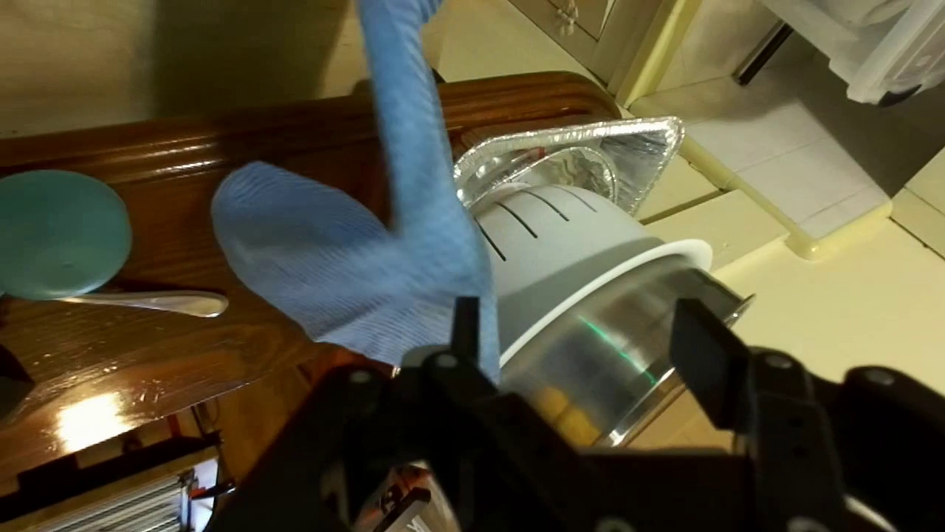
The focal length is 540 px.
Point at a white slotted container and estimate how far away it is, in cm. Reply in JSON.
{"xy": [554, 236], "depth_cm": 39.5}
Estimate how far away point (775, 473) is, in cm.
8.0
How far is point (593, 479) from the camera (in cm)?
7.7
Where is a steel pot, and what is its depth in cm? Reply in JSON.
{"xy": [590, 354], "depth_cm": 34.2}
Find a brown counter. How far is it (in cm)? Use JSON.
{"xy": [170, 258], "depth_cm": 34.7}
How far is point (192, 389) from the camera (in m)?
0.445
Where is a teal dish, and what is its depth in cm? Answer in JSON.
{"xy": [63, 233], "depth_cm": 28.4}
